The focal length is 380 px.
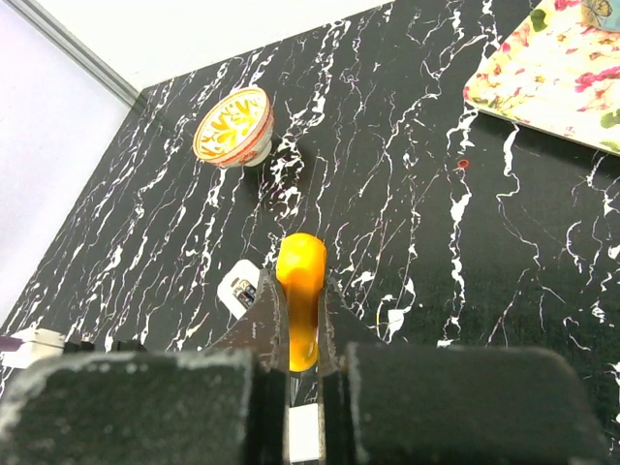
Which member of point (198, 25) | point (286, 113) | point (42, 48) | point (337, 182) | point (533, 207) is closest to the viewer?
point (533, 207)

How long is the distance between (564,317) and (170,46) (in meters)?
0.770

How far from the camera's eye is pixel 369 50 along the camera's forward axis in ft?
1.623

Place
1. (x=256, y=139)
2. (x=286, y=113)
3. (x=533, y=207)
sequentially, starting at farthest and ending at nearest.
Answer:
1. (x=286, y=113)
2. (x=256, y=139)
3. (x=533, y=207)

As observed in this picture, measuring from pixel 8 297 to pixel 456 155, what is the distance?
2.520 ft

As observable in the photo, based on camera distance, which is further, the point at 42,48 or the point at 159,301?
the point at 42,48

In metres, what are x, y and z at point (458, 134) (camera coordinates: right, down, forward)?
(0.138, -0.098, 0.360)

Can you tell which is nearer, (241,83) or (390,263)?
(390,263)

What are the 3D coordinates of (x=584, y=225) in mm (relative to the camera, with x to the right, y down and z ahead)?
(193, -8, 268)

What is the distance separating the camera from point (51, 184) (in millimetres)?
725

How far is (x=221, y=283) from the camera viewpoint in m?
0.414

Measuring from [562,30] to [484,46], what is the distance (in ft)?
0.227

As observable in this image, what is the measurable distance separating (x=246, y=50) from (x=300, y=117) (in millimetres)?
274

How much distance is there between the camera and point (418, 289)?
0.307 metres

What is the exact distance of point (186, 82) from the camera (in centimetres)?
74.5

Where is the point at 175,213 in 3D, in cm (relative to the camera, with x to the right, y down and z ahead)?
(-19.6, -3.3, 53.7)

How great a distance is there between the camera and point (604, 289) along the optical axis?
0.801ft

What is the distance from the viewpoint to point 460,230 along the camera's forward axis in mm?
313

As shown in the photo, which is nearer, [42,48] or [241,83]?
[241,83]

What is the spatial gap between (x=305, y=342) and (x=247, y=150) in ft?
1.126

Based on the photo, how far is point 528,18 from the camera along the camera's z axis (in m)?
0.366

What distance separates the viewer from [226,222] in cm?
47.1

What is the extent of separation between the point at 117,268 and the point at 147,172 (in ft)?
0.598
